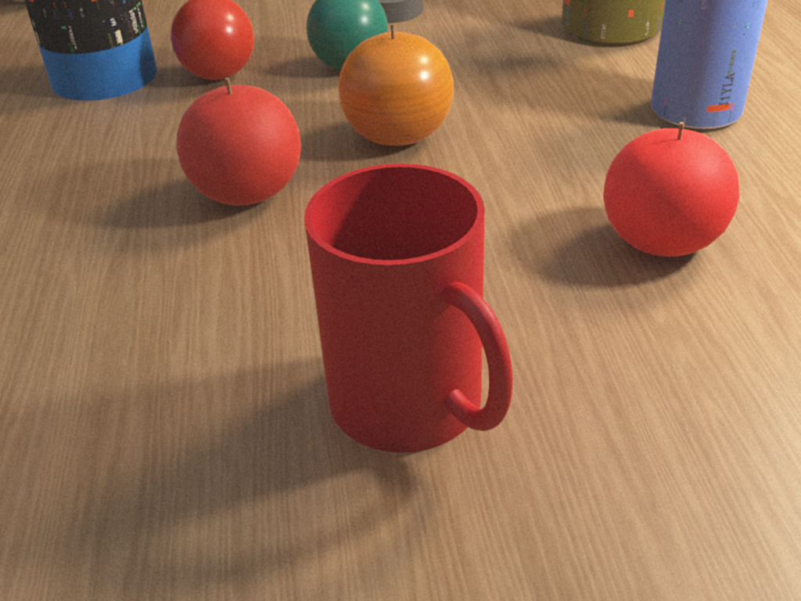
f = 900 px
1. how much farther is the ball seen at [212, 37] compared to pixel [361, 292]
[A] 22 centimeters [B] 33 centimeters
B
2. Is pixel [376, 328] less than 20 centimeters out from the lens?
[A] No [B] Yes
A
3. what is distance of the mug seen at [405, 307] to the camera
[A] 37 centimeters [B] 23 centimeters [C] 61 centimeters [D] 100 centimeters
A
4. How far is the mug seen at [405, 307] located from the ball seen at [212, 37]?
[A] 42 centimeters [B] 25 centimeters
A
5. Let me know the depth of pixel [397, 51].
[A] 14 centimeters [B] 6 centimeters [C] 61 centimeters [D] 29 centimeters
C
